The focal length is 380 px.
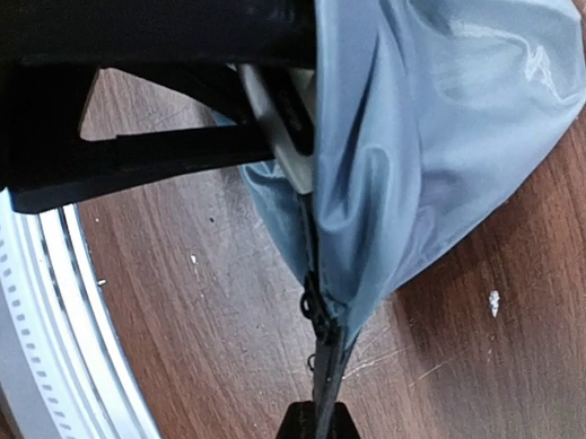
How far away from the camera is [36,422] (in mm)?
254

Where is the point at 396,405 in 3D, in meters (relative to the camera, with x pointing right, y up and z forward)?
(0.039, -0.071, 0.131)

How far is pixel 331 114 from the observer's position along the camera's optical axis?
62mm

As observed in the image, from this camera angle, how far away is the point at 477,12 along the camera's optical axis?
8.2cm

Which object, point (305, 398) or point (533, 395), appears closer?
point (533, 395)

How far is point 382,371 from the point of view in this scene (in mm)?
132

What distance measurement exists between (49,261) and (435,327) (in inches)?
8.59

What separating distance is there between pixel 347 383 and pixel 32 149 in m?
0.130

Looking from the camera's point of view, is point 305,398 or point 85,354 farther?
point 85,354

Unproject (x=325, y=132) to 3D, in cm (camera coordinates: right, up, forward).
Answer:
(0.5, 1.5, 6.4)

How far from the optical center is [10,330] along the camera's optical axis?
0.243 metres

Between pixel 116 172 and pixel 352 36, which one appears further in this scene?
pixel 116 172

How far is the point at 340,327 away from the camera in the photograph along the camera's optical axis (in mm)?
75

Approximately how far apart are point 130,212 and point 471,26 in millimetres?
158

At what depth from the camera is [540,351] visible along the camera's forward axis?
0.356ft

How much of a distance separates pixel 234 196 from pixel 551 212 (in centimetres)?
11.4

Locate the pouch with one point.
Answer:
(452, 114)

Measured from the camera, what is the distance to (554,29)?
74 millimetres
